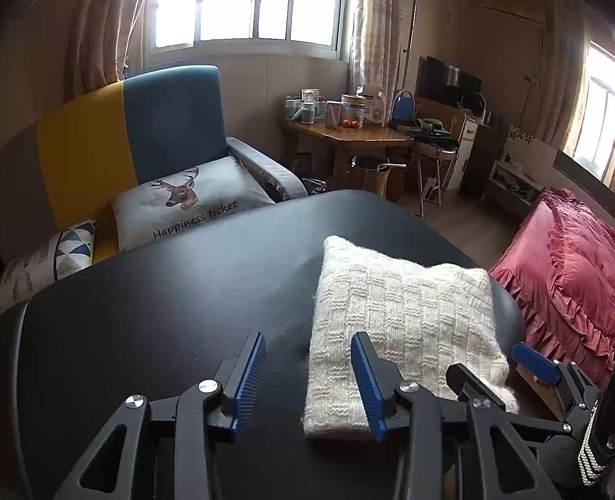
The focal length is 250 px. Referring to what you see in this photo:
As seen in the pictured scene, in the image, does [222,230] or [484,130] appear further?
[484,130]

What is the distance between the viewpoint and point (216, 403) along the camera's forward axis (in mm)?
67

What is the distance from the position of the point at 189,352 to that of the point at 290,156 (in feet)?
4.310

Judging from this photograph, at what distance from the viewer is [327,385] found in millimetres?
209

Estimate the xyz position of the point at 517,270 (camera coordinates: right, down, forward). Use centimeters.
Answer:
(66.3, 4.9, 60.1)

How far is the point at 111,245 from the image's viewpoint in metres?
0.680

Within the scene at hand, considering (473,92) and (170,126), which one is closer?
(170,126)

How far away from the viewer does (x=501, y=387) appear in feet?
0.596

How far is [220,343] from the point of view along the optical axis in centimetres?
29.4

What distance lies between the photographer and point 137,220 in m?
0.636

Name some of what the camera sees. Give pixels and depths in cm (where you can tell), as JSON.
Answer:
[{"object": "sofa", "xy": [147, 121], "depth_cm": 69.3}, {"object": "deer-print cushion", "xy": [188, 204], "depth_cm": 70.5}, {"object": "pink ruffled cover", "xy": [578, 270]}, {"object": "triangle-patterned cushion", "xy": [68, 250]}]

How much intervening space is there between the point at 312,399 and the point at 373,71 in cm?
155.0

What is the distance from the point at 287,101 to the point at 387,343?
49.79 inches

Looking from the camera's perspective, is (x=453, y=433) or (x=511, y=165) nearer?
(x=453, y=433)

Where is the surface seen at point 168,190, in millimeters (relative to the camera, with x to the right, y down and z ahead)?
(-439, -197, 707)

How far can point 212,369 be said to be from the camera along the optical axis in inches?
10.46

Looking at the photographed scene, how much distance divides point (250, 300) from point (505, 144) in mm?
2638

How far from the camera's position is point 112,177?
0.688 m
